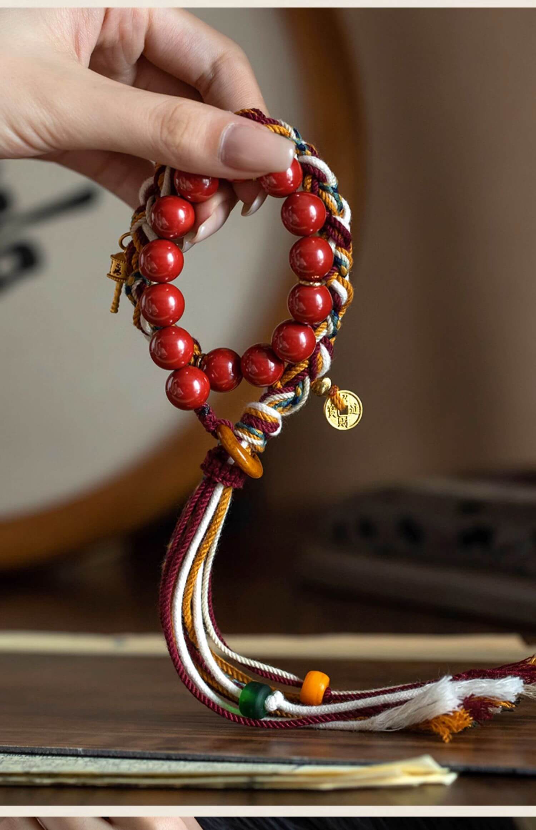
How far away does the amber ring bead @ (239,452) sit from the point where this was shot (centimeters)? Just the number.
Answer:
33.4
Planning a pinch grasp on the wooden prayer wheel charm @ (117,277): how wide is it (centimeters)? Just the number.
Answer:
0.6
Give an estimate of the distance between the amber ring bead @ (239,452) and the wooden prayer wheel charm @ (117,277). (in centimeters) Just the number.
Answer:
6.8
